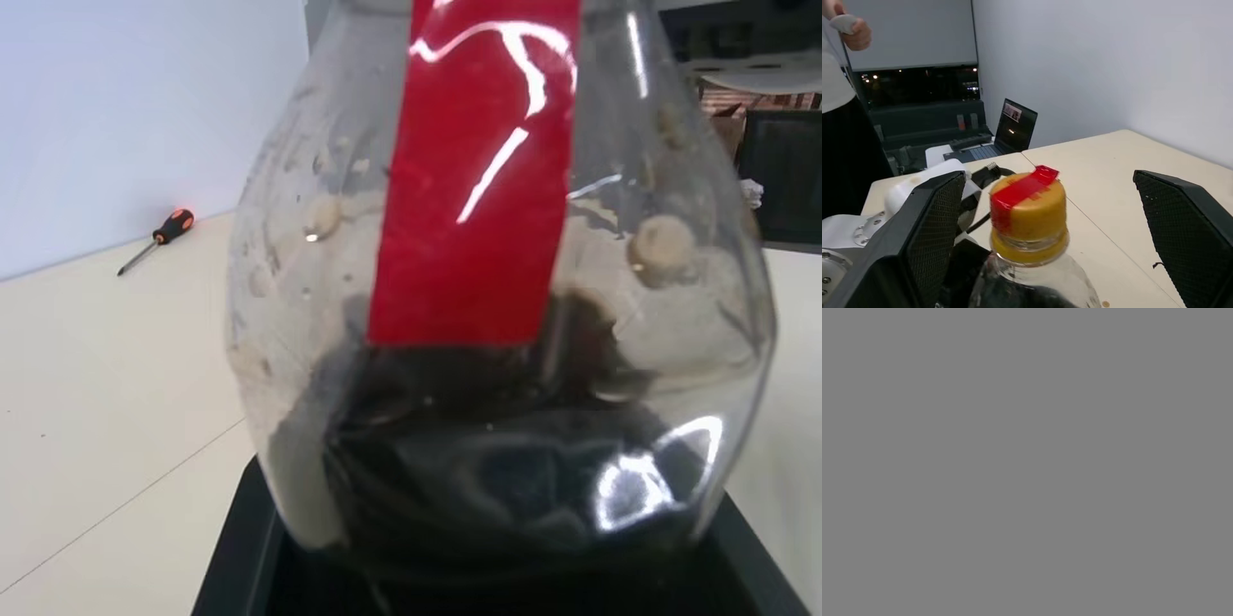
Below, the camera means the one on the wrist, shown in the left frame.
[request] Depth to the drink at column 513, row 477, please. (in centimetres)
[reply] approx. 6.4 centimetres
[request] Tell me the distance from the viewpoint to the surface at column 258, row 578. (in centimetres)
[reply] approx. 6.2 centimetres
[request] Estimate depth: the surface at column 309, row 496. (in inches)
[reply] approx. 2.5 inches
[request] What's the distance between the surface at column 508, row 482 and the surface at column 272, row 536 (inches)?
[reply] approx. 1.2 inches
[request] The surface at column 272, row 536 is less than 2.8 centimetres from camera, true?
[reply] no
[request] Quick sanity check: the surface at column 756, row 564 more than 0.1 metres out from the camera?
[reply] no
